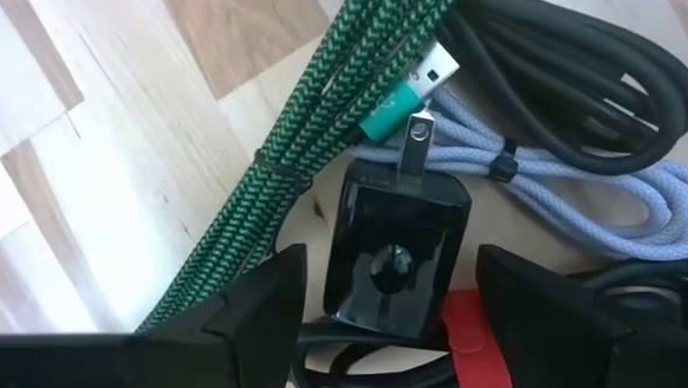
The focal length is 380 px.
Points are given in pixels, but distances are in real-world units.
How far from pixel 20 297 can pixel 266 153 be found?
129mm

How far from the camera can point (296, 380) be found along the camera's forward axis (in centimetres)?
11.8

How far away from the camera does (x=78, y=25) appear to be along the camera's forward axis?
0.138m

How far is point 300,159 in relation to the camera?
10.4 centimetres

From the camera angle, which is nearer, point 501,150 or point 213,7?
point 501,150

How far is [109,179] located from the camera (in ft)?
0.468

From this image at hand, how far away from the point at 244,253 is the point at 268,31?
0.238ft

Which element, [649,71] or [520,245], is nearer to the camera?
[649,71]

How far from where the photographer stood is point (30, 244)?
15.1 centimetres

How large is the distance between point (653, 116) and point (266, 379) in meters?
0.110

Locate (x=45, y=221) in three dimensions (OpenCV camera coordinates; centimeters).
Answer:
(-11.4, 1.1, 14.9)

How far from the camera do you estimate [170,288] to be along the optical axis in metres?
0.123

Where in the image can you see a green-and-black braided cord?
(322, 131)

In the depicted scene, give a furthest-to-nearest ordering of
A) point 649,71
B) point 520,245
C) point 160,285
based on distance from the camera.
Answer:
1. point 160,285
2. point 520,245
3. point 649,71

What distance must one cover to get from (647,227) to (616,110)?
32mm

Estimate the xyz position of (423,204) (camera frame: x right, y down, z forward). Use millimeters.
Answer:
(19, 2, 91)

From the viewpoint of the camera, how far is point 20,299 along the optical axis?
0.155 m

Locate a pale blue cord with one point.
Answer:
(588, 226)

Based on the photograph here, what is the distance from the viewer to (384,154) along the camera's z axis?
10.6 cm

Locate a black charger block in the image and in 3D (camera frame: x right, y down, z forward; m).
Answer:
(394,254), at (0.013, 0.015, 0.095)
